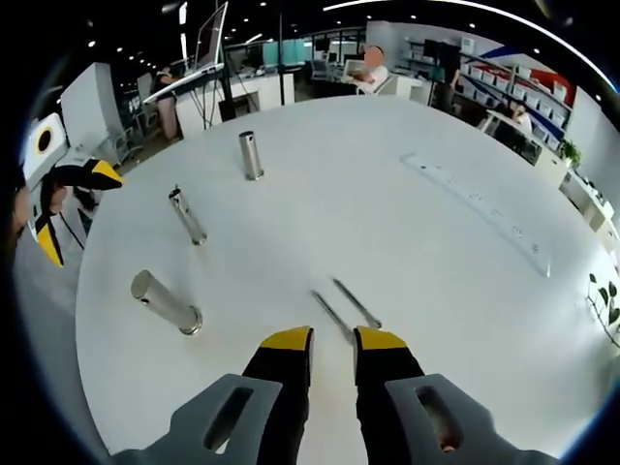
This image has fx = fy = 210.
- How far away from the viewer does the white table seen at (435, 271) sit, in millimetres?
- 167mm from the camera.
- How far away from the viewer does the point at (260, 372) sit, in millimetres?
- 65mm from the camera.
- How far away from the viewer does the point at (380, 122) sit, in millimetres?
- 427mm from the camera.
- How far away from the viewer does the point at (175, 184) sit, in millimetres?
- 265mm from the camera.
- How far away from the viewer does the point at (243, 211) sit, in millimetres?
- 217mm from the camera.
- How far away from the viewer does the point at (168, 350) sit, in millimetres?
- 114mm from the camera.
